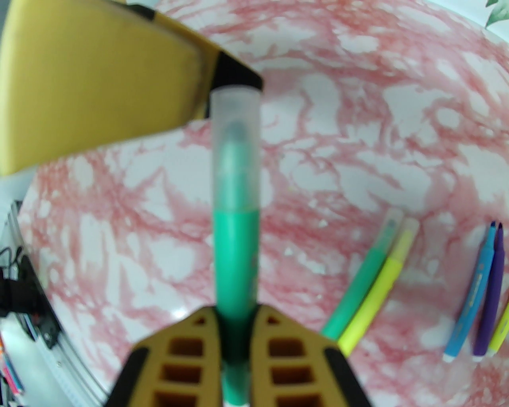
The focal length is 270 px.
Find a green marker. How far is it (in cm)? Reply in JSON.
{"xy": [234, 105], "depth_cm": 7.1}
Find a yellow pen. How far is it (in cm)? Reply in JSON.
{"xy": [359, 324], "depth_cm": 15.9}
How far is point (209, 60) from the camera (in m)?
0.09
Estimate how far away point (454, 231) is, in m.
0.16
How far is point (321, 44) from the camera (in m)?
0.27
